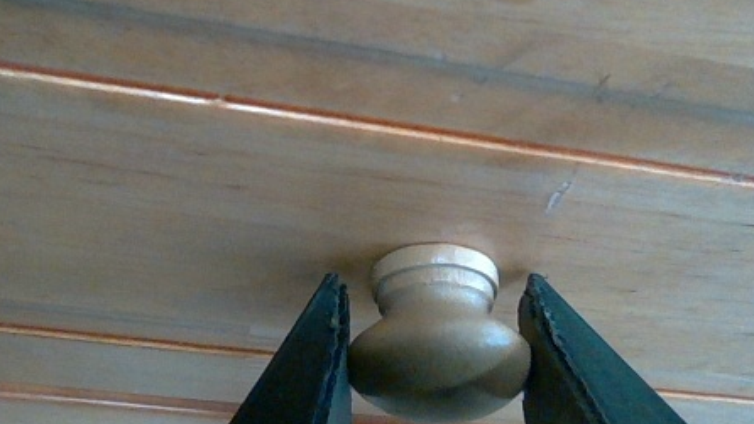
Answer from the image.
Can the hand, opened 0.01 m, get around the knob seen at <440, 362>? no
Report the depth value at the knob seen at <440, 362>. about 8.3 cm
